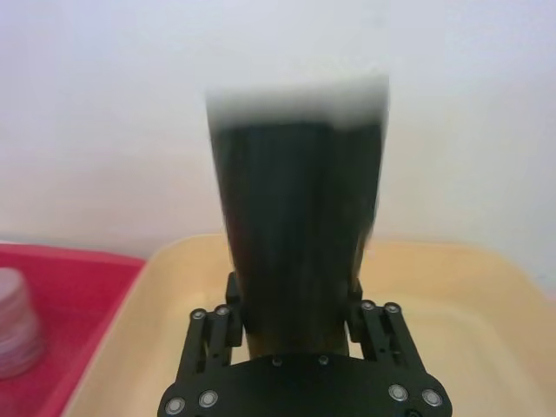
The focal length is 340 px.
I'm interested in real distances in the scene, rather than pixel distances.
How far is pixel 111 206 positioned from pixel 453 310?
1.339 feet

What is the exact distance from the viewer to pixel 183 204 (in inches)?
15.45

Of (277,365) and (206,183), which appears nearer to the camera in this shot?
(277,365)

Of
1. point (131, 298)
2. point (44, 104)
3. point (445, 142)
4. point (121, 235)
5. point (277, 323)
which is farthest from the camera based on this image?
point (121, 235)

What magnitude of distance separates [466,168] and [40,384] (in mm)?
418

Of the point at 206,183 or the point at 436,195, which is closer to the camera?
the point at 436,195

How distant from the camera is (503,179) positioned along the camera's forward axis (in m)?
0.319

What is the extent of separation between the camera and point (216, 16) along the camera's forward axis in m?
0.288

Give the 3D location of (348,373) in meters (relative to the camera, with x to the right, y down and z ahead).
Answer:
(0.021, 0.051, 0.105)

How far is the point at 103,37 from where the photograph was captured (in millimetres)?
311

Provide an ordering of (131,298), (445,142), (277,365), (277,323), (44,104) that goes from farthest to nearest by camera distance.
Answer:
(44,104) → (445,142) → (131,298) → (277,323) → (277,365)

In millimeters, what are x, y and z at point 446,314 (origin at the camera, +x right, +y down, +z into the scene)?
(183, 116, 372)

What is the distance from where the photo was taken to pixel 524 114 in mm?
286

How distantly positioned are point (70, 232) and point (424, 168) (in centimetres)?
42.0

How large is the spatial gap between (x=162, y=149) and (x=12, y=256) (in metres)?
0.172

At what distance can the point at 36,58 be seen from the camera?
1.084ft

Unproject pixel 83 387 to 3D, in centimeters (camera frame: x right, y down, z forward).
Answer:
(-11.8, 10.8, 20.4)

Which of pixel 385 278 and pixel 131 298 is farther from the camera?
pixel 385 278

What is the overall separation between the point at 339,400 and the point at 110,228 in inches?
15.57

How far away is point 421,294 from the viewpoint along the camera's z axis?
1.239 ft

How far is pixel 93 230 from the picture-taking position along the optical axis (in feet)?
1.387

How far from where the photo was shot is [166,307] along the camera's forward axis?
0.340m

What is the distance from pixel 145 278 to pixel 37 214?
23.2 centimetres
